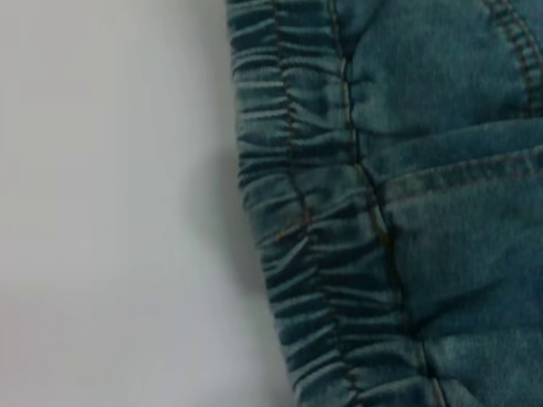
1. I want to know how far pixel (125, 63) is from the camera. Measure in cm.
26.4 centimetres
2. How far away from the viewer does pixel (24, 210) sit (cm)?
24.2 centimetres
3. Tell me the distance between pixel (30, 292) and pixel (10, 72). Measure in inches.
3.5 inches
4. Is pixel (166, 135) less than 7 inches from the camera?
No
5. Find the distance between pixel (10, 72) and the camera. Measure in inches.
10.4 inches
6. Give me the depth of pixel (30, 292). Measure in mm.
231 millimetres
